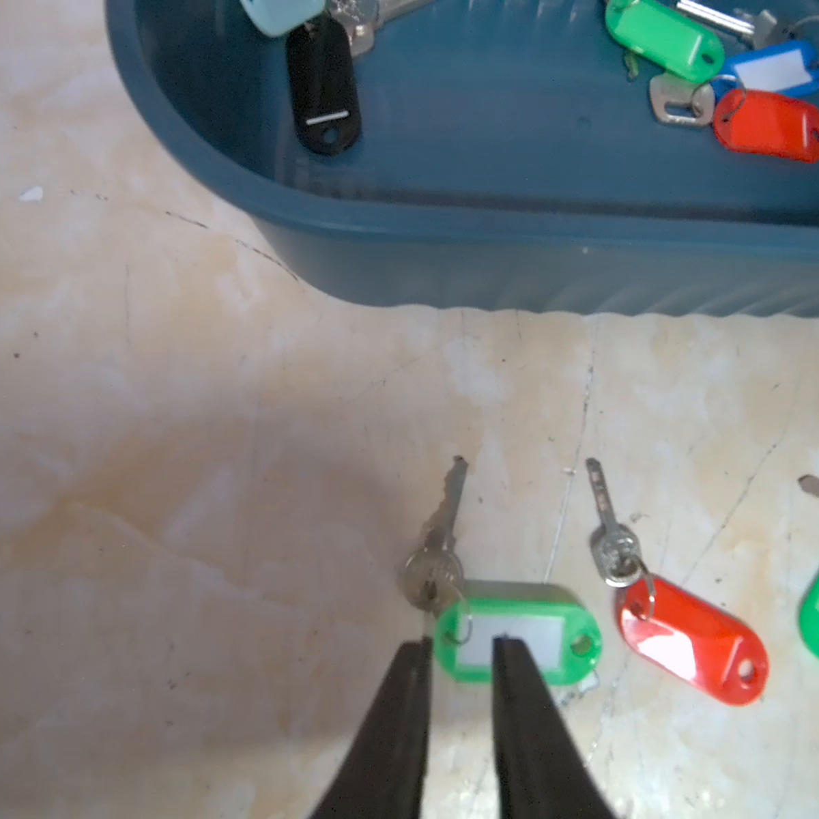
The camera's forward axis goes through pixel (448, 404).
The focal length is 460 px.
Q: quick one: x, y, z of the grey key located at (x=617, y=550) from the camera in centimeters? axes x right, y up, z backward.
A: (5.0, -4.2, -14.3)
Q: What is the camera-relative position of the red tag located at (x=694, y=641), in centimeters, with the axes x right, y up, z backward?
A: (7.1, -6.7, -13.9)
